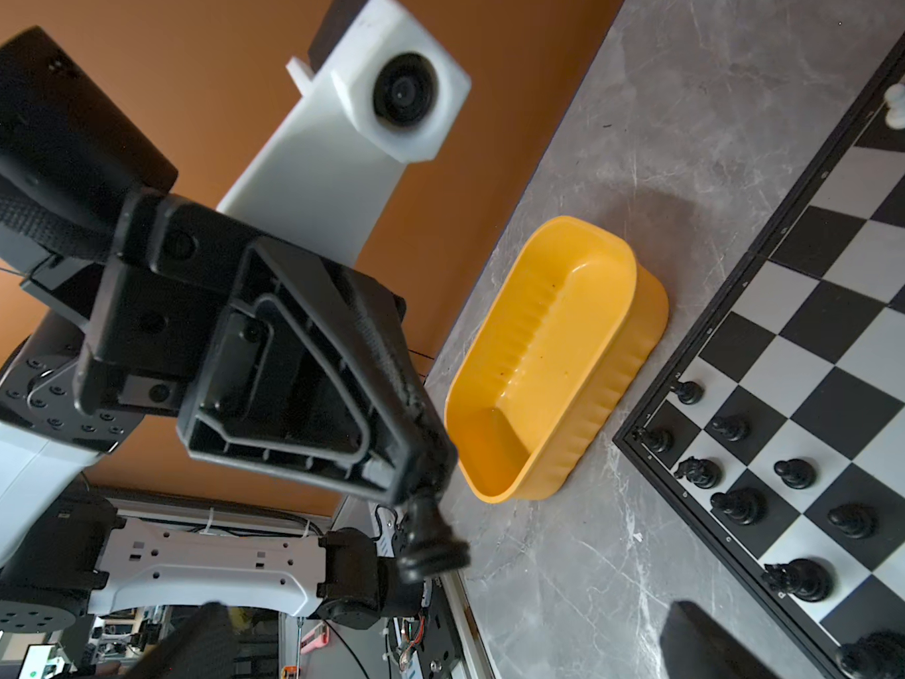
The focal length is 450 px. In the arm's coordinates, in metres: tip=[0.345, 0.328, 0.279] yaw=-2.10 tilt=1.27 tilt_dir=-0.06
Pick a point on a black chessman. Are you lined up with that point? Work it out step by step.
Black chessman: pixel (878, 659)
Spot straight below the gripper: (850, 644)
Gap right in the picture: about 0.008 m
Gap up in the picture: about -0.006 m
Picture right, in the arm's axes = (cos(yaw), sin(yaw)) = (cos(-2.10), sin(-2.10)) = (-0.505, -0.863)
Picture up, in the arm's axes = (-sin(yaw), cos(yaw)) = (0.863, -0.505)
Move = gap right * picture right + gap up * picture up = 0.008 * (-0.505, -0.863) + (-0.006) * (0.863, -0.505) = (-0.009, -0.004) m
New position = tip + move = (0.345, 0.328) + (-0.009, -0.004) = (0.336, 0.324) m
Length of the move = sqrt((-0.009)^2 + (-0.004)^2) = 0.010 m
Lined up (within 0.02 m)? 0.010 < 0.02, so yes
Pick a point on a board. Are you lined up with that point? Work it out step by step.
Board: pixel (891, 338)
Spot straight below the gripper: (850, 644)
Gap right in the picture: about 0.066 m
Gap up in the picture: about 0.127 m
Picture right, in the arm's axes = (cos(yaw), sin(yaw)) = (cos(-2.10), sin(-2.10)) = (-0.505, -0.863)
Picture up, in the arm's axes = (-sin(yaw), cos(yaw)) = (0.863, -0.505)
Move = gap right * picture right + gap up * picture up = 0.066 * (-0.505, -0.863) + 0.127 * (0.863, -0.505) = (0.076, -0.121) m
New position = tip + move = (0.345, 0.328) + (0.076, -0.121) = (0.421, 0.207) m
Length of the move = sqrt(0.076^2 + (-0.121)^2) = 0.143 m
Lined up (within 0.02 m)? 0.143 >= 0.02, so no
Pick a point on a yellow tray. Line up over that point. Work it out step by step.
Yellow tray: pixel (577, 319)
Spot straight below the gripper: (850, 644)
Gap right in the picture: about -0.130 m
Gap up in the picture: about 0.272 m
Picture right, in the arm's axes = (cos(yaw), sin(yaw)) = (cos(-2.10), sin(-2.10)) = (-0.505, -0.863)
Picture up, in the arm's axes = (-sin(yaw), cos(yaw)) = (0.863, -0.505)
Move = gap right * picture right + gap up * picture up = -0.130 * (-0.505, -0.863) + 0.272 * (0.863, -0.505) = (0.300, -0.025) m
New position = tip + move = (0.345, 0.328) + (0.300, -0.025) = (0.645, 0.303) m
Length of the move = sqrt(0.300^2 + (-0.025)^2) = 0.301 m
Lined up before the move (within 0.02 m)? 0.301 >= 0.02, so no
